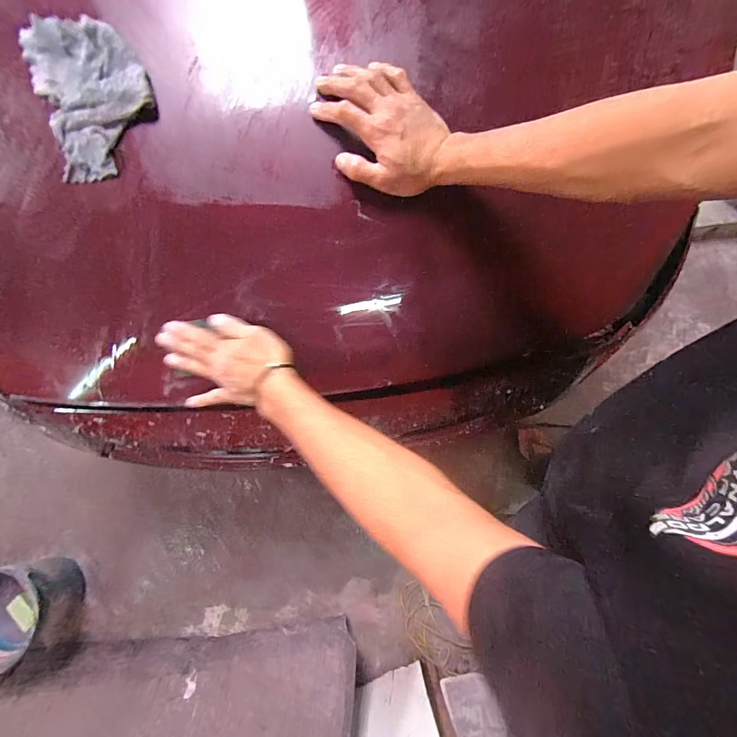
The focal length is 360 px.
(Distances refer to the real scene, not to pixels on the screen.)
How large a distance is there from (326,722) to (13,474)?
1167 millimetres

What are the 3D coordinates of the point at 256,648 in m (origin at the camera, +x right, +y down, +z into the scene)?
(-0.334, 0.832, 1.071)

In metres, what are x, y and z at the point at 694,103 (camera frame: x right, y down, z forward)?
(0.224, -0.183, 0.252)

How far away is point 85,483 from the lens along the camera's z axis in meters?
1.160

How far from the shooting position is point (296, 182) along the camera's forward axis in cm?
45.9

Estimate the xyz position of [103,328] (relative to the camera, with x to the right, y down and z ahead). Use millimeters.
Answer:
(-355, -54, 478)

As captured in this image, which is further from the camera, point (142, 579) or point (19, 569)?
point (142, 579)

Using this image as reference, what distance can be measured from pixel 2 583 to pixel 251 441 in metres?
0.929

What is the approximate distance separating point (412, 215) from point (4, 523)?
1.469 meters

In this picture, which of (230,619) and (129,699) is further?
(230,619)

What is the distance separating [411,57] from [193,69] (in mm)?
270

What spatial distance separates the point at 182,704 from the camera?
94.4 centimetres

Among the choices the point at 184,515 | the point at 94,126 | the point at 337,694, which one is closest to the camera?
the point at 94,126

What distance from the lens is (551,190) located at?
0.355m

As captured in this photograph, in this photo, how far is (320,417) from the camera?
1.162ft

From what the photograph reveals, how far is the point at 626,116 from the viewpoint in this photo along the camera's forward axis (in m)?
0.283

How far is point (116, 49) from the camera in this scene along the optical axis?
16.45 inches

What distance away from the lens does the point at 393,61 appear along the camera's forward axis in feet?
1.491

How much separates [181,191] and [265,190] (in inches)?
3.98

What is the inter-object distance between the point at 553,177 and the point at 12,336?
66.6cm

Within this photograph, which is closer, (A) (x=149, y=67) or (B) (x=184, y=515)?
(A) (x=149, y=67)

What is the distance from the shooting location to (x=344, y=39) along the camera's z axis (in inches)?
17.84

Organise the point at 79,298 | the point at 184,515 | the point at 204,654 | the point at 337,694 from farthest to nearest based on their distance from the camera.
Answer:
1. the point at 184,515
2. the point at 204,654
3. the point at 337,694
4. the point at 79,298
